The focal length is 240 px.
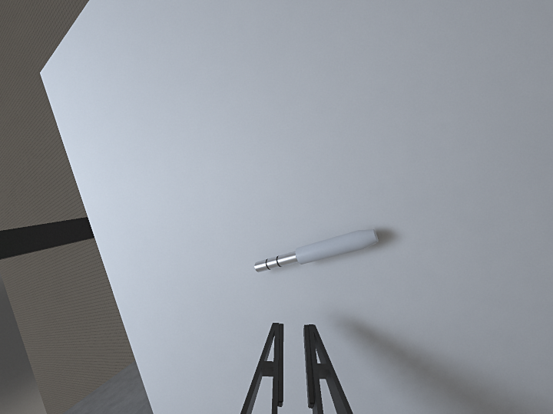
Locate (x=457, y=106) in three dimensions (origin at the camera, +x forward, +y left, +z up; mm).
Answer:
(95, -72, 40)

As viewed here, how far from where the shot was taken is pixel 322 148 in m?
0.12

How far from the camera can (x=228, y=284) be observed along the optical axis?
6.42 inches

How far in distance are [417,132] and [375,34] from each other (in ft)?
0.15

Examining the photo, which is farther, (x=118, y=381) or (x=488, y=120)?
(x=118, y=381)

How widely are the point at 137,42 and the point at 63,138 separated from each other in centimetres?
13.3

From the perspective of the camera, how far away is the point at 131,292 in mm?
217

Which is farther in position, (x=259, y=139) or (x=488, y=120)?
(x=259, y=139)

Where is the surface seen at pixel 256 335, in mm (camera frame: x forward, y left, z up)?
(159, 13, -85)

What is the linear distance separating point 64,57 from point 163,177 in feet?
0.51

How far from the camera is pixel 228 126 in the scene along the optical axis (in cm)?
14.5

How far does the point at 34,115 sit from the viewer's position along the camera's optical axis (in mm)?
2032

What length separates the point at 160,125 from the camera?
0.17 meters

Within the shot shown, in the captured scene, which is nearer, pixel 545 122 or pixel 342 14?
pixel 545 122

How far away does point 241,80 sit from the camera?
136 mm

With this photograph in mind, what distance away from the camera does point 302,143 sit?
12.6cm

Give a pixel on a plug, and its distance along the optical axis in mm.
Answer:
(322, 250), 119 mm

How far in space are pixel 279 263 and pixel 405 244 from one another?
0.06 meters
